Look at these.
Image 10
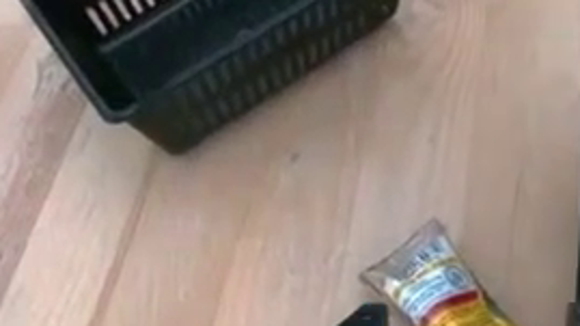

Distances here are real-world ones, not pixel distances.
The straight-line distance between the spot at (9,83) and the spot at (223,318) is one hundred eighty-one millimetres.
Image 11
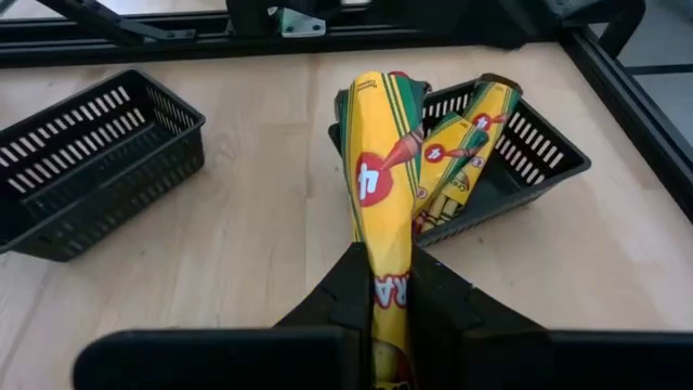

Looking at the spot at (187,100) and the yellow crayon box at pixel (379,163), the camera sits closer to the yellow crayon box at pixel (379,163).
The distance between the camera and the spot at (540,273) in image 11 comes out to two hundred fifty-three millimetres.
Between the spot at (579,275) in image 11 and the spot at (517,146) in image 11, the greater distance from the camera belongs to the spot at (517,146) in image 11.
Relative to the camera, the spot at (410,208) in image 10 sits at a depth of two hundred ninety millimetres.
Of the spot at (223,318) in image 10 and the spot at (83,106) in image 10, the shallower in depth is the spot at (223,318) in image 10.
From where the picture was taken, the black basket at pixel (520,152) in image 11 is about two hundred eighty-eight millimetres away.
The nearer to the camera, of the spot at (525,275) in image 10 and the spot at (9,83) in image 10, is the spot at (525,275) in image 10.
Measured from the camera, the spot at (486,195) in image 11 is two hundred ninety-two millimetres away.
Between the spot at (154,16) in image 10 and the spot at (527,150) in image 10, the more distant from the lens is the spot at (154,16) in image 10.
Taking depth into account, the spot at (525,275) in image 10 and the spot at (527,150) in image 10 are fifty-nine millimetres apart.
